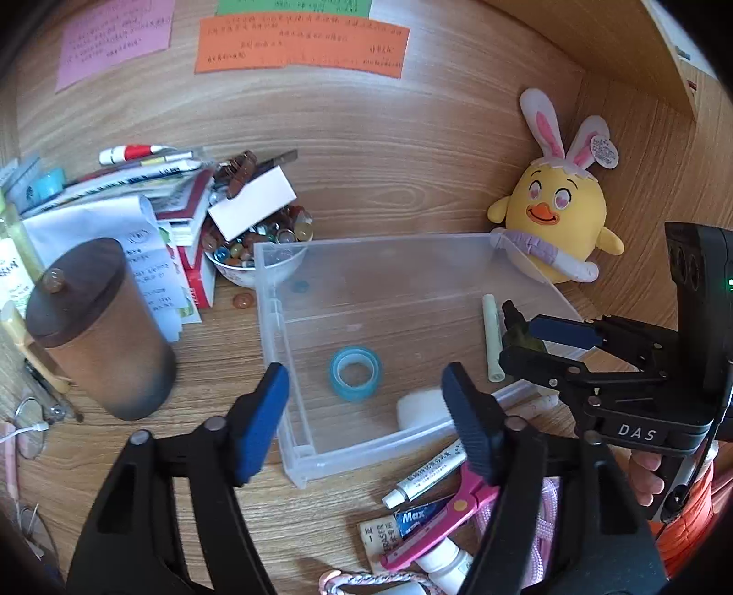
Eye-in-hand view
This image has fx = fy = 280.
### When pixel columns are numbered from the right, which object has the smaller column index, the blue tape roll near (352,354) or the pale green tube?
the pale green tube

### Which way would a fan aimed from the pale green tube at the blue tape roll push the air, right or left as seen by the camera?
left

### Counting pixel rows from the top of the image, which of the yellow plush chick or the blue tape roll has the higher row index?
the blue tape roll

